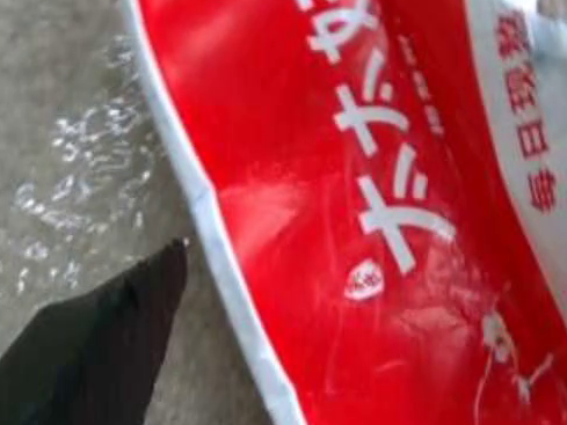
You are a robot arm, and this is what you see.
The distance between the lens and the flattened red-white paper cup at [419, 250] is 14.1 cm.
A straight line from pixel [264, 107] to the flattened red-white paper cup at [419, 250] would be 4.8 cm long.
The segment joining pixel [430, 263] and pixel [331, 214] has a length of 2.7 cm.
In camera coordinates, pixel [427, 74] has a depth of 14.0 cm.
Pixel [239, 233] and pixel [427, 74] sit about 5.6 cm from each other.
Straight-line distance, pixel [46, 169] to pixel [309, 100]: 7.1 cm.
